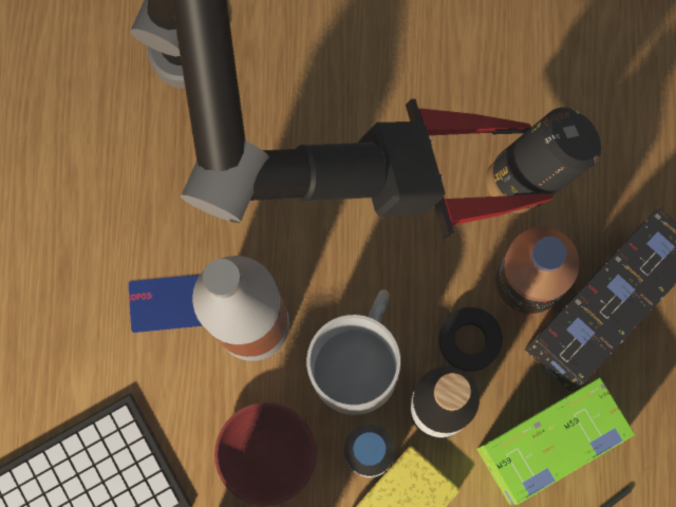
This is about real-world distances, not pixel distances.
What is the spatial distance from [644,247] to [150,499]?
21.43 inches

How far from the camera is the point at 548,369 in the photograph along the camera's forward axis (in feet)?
4.48

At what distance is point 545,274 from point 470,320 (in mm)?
145

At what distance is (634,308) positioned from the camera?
4.254ft

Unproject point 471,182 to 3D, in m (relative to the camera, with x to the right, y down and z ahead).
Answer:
(0.139, -0.074, 1.418)

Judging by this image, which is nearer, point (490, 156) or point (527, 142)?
point (527, 142)

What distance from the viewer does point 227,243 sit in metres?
1.41

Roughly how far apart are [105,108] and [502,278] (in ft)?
1.51

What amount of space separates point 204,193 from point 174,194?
32.9 centimetres

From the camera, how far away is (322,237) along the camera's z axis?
141.1cm

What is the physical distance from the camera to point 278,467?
1366 millimetres

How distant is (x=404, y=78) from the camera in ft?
4.72

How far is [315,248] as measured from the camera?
4.623ft

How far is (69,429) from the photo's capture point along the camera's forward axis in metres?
1.37

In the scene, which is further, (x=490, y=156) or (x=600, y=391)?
(x=490, y=156)

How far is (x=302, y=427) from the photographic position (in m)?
1.35

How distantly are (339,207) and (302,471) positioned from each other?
0.901 ft

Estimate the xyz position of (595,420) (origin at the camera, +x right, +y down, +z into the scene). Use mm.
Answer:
(245, 159, 1296)

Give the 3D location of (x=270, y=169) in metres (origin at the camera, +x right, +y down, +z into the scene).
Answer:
(-0.056, -0.070, 1.128)

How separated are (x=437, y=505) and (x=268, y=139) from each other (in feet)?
1.36
